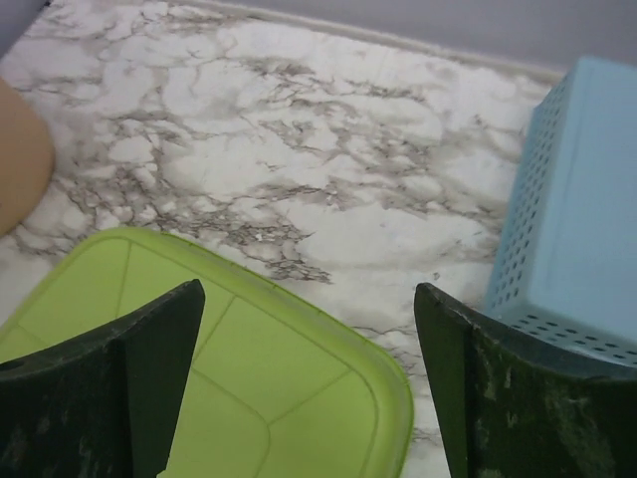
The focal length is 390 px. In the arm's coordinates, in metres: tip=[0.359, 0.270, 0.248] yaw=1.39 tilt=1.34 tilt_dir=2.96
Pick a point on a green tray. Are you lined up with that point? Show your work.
Green tray: at (293, 397)
Where the gripper would land if it went straight down: (316, 363)
Error right in the picture ≈ -0.017 m
Error up in the picture ≈ -0.023 m
Picture right, in the arm's axes = (cos(yaw), sin(yaw)) = (cos(1.39), sin(1.39)) = (0.180, 0.984)
Picture up, in the arm's axes = (-sin(yaw), cos(yaw)) = (-0.984, 0.180)
Move = error right * picture right + error up * picture up = -0.017 * (0.180, 0.984) + (-0.023) * (-0.984, 0.180) = (0.020, -0.021) m
Goal = tip + move = (0.359, 0.270) + (0.020, -0.021) = (0.379, 0.249) m
Length of the move = sqrt(0.020^2 + (-0.021)^2) = 0.029 m
Lined up (within 0.02 m)? 0.029 >= 0.02, so no
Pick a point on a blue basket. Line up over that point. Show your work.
Blue basket: at (562, 286)
Where the gripper would land if it went straight down: (316, 363)
Error right in the picture ≈ 0.186 m
Error up in the picture ≈ 0.050 m
Picture right, in the arm's axes = (cos(yaw), sin(yaw)) = (cos(1.39), sin(1.39)) = (0.180, 0.984)
Picture up, in the arm's axes = (-sin(yaw), cos(yaw)) = (-0.984, 0.180)
Move = error right * picture right + error up * picture up = 0.186 * (0.180, 0.984) + 0.050 * (-0.984, 0.180) = (-0.016, 0.192) m
Goal = tip + move = (0.359, 0.270) + (-0.016, 0.192) = (0.343, 0.462) m
Length of the move = sqrt((-0.016)^2 + 0.192^2) = 0.193 m
Lined up before moving (within 0.02 m)? 0.193 >= 0.02, so no
